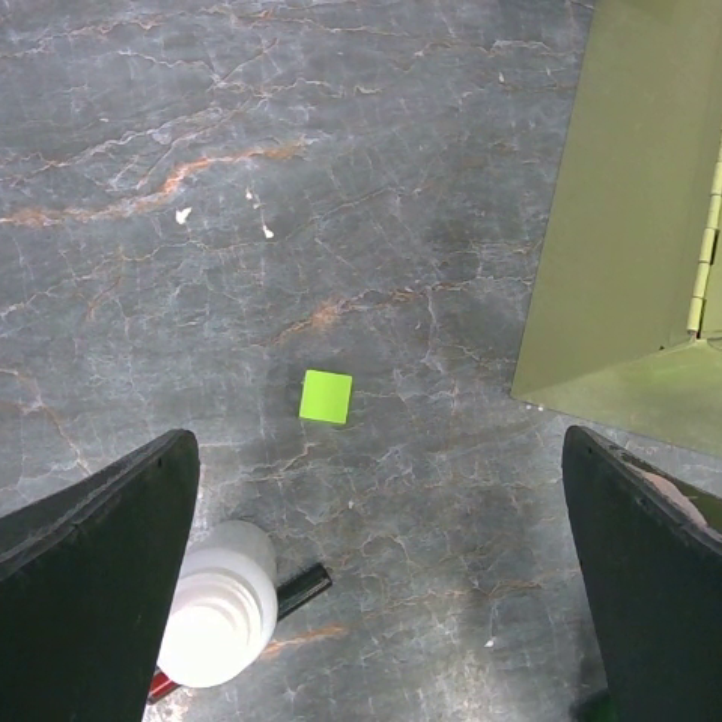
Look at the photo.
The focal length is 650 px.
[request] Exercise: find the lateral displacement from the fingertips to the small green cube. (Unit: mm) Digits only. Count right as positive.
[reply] -28
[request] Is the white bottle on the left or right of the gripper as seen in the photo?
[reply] left
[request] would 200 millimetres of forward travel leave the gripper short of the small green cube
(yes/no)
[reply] No.
